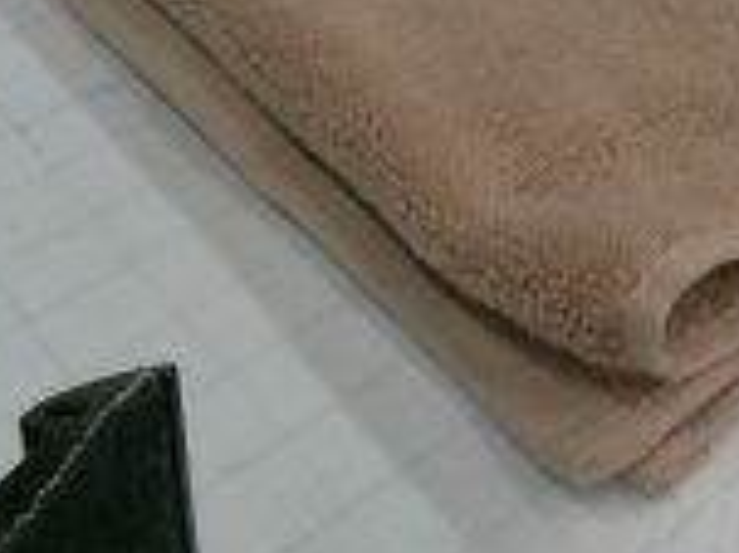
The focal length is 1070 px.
- In this image, which is closer: the spot at column 623, row 340 or the spot at column 212, row 271?
- Pretty sure it's the spot at column 623, row 340.
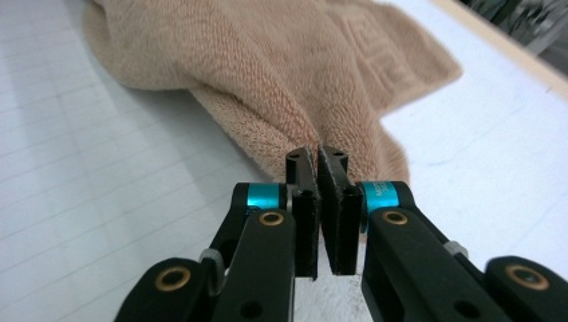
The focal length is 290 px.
- In this image, which is closer: the spot at column 457, row 39 or the spot at column 239, row 197?
- Pretty sure it's the spot at column 239, row 197.
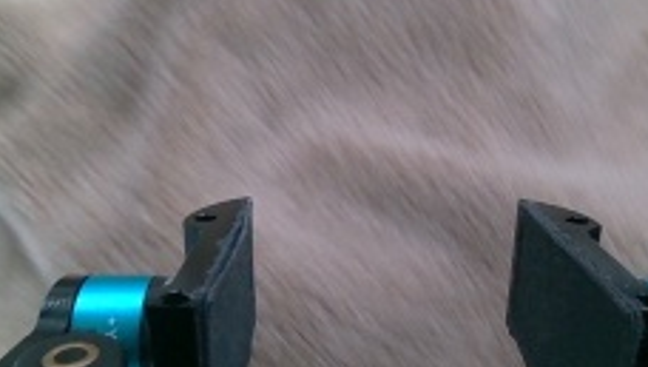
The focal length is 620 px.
- In this image, which is closer: the spot at column 268, row 203 or the towel at pixel column 362, row 61?
- Pretty sure it's the spot at column 268, row 203.
